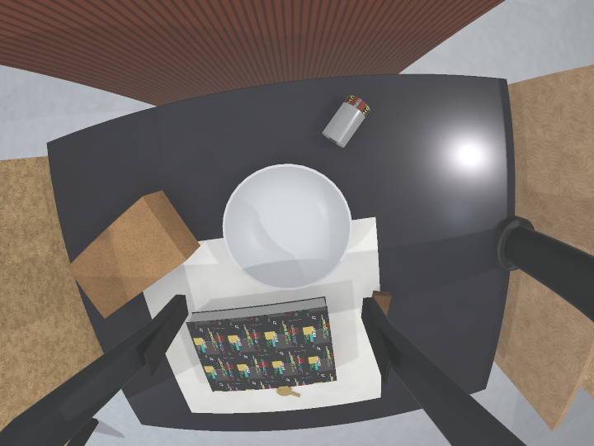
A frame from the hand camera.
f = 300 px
<question>Tell me the distance from the viewpoint to the box at (x=134, y=253). (Unit: cm) A rough figure will do.</question>
<answer>35 cm</answer>
<question>Assess if the bowl at (x=287, y=226) is at a larger distance from the camera than the key at (x=286, y=391).</question>
<answer>no</answer>
<question>Quick one: depth of the book at (x=265, y=345), in cm? A rough figure will do.</question>
<answer>42 cm</answer>
